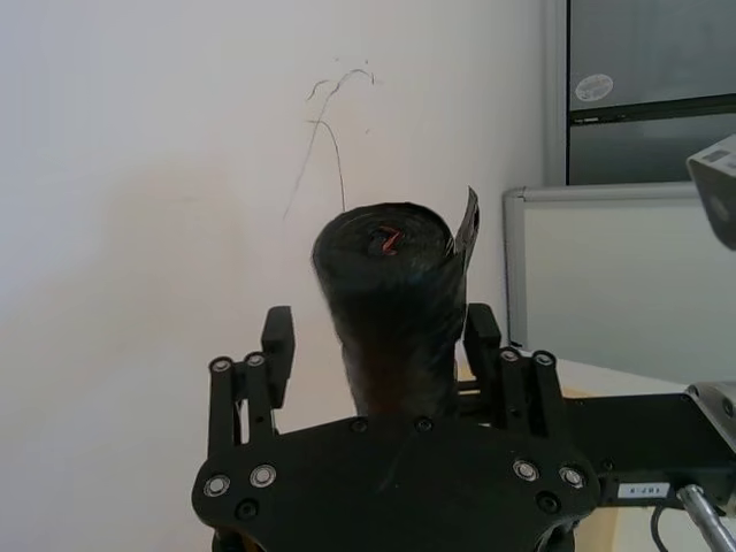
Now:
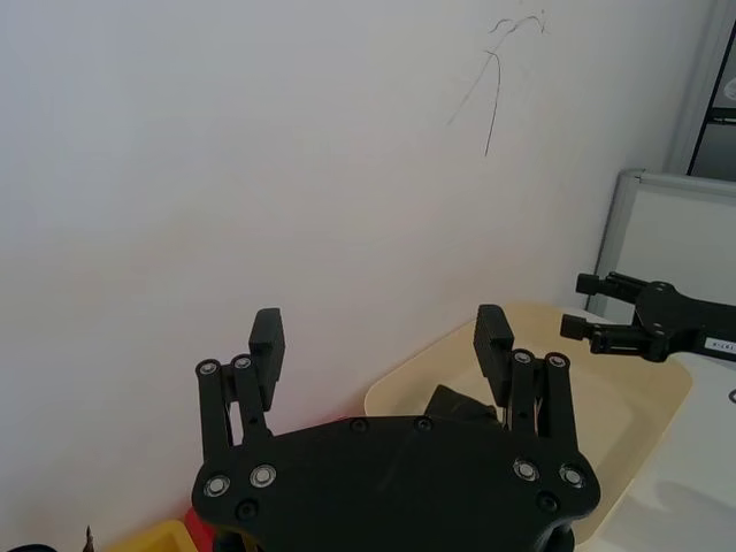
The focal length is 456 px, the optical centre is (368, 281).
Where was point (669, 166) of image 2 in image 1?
[549, 172]
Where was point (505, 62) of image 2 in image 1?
[337, 126]
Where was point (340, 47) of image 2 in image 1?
[85, 174]
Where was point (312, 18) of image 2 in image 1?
[17, 150]
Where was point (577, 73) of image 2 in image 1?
[427, 113]
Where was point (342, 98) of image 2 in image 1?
[109, 236]
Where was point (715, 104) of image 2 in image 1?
[572, 107]
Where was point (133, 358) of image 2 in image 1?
out of view
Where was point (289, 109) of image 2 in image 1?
[20, 278]
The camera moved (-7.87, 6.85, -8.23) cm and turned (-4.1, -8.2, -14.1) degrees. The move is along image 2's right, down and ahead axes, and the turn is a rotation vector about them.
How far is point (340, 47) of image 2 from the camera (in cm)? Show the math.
In image 1: (85, 174)
Lens distortion: small
Corrected for the turn = (85, 174) rotated by (4.1, 8.2, 14.1) degrees = (198, 92)
Parallax in x = 198 - 340 = -142 px
Pixels from centre = 198 - 368 = -170 px
Depth = (focal length * move right - pixels from centre * move ahead) / parallax = (456 * (-7.87) - (-170) * (-8.23)) / (-142) = (-3588.72 - 1399.1) / (-142) = -4987.82 / (-142) = 35.1 cm
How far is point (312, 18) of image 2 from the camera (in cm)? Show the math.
In image 1: (17, 150)
Lens distortion: small
Corrected for the turn = (17, 150) rotated by (4.1, 8.2, 14.1) degrees = (145, 57)
Parallax in x = 145 - 312 = -167 px
Pixels from centre = 145 - 368 = -223 px
Depth = (focal length * move right - pixels from centre * move ahead) / parallax = (456 * (-7.87) - (-223) * (-8.23)) / (-167) = (-3588.72 - 1835.29) / (-167) = -5424.01 / (-167) = 32.5 cm
